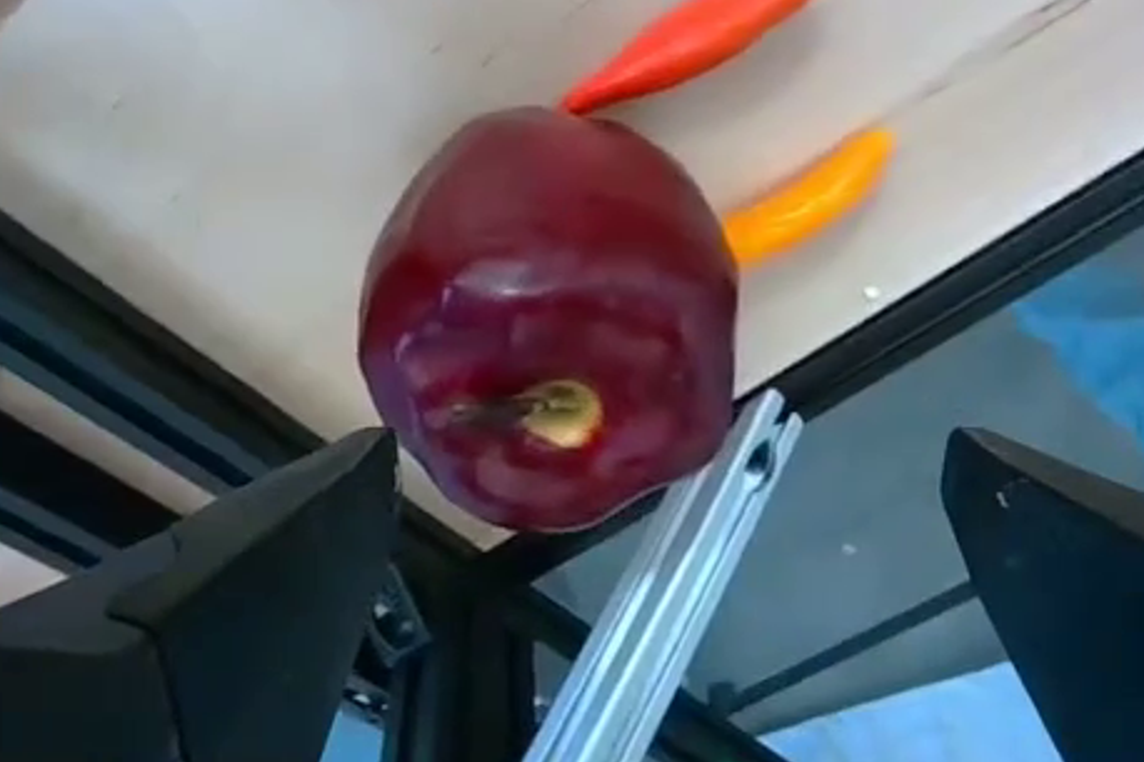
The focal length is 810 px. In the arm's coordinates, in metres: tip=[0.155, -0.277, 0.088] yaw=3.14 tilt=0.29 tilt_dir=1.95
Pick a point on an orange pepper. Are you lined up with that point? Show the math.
Orange pepper: at (720, 21)
Spot straight below the gripper: (651, 352)
Offset right in the picture ≈ 0.025 m
Offset up in the picture ≈ 0.034 m
Picture right, in the arm's axes = (cos(yaw), sin(yaw)) = (cos(3.14), sin(3.14)) = (-1.000, 0.002)
Picture up, in the arm's axes = (-sin(yaw), cos(yaw)) = (-0.002, -1.000)
Move = offset right × picture right + offset up × picture up = 0.025 × (-1.000, 0.002) + 0.034 × (-0.002, -1.000) = (-0.025, -0.034) m
Goal = tip + move = (0.155, -0.277) + (-0.025, -0.034) = (0.130, -0.311) m
Length of the move = √((-0.025)² + (-0.034)²) = 0.042 m
Lined up (within 0.02 m)? 0.042 ≥ 0.02, so no
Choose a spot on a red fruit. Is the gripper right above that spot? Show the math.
Red fruit: at (548, 283)
Spot straight below the gripper: (651, 352)
Offset right in the picture ≈ -0.016 m
Offset up in the picture ≈ 0.012 m
Picture right, in the arm's axes = (cos(yaw), sin(yaw)) = (cos(3.14), sin(3.14)) = (-1.000, 0.002)
Picture up, in the arm's axes = (-sin(yaw), cos(yaw)) = (-0.002, -1.000)
Move = offset right × picture right + offset up × picture up = -0.016 × (-1.000, 0.002) + 0.012 × (-0.002, -1.000) = (0.016, -0.012) m
Goal = tip + move = (0.155, -0.277) + (0.016, -0.012) = (0.171, -0.289) m
Length of the move = √(0.016² + (-0.012)²) = 0.02000 m
Lined up (within 0.02 m)? 0.02000 ≥ 0.02, so no
